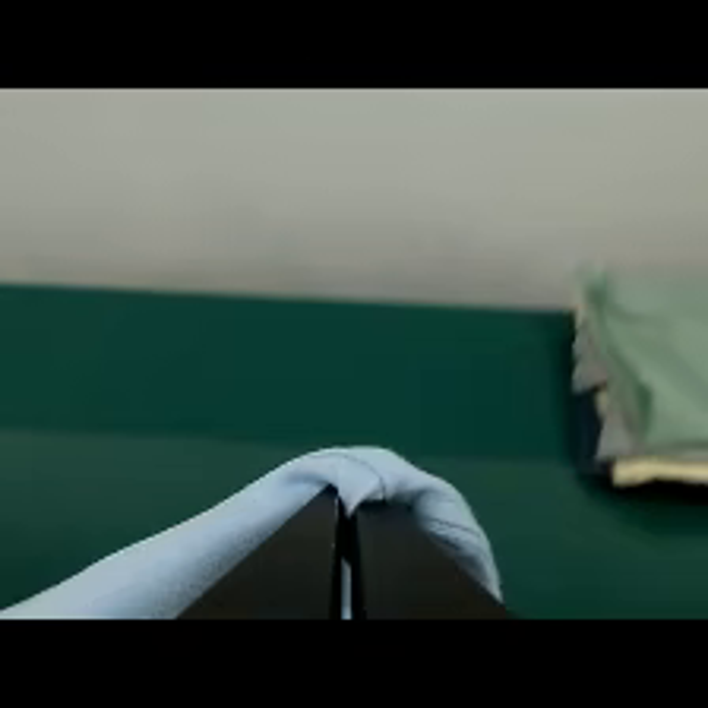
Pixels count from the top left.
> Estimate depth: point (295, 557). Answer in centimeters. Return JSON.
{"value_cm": 12.4}
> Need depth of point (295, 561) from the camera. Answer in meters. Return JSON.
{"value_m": 0.123}
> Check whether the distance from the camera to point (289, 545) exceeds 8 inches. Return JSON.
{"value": false}
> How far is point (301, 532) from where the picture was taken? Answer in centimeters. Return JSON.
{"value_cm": 13.7}
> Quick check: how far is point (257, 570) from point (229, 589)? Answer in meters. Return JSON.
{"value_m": 0.008}
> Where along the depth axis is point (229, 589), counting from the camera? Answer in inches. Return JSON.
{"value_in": 4.4}
